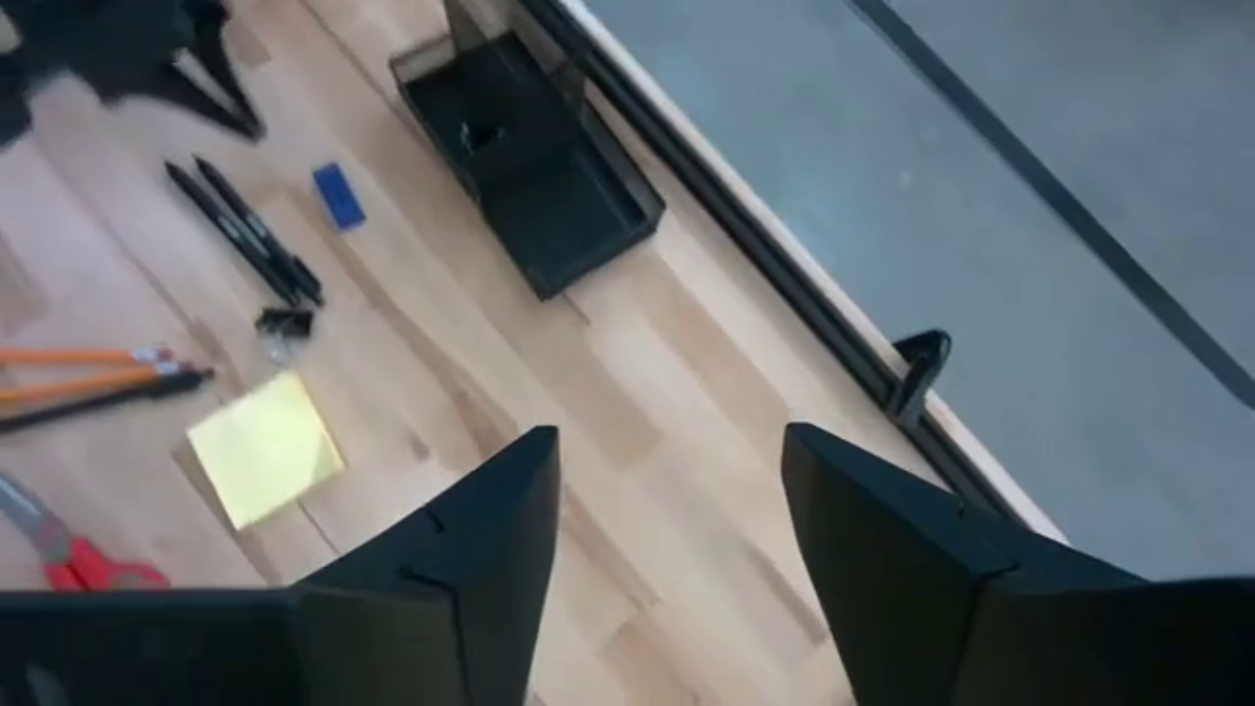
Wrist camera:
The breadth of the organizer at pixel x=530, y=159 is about ten centimetres.
